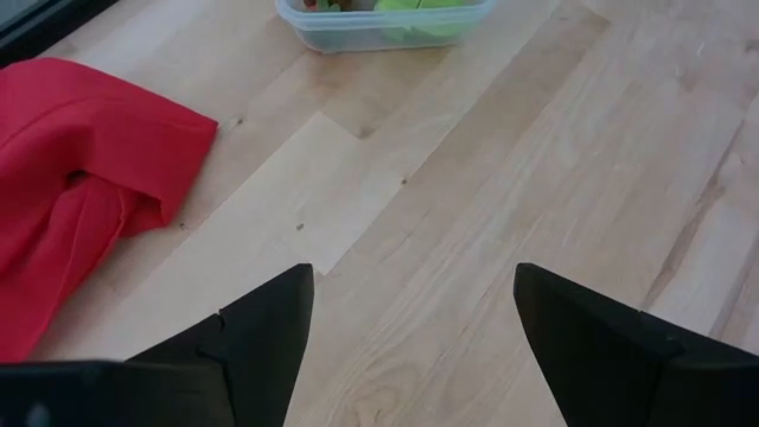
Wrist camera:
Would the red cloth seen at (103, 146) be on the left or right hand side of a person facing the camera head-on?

right

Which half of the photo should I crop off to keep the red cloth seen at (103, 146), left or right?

right

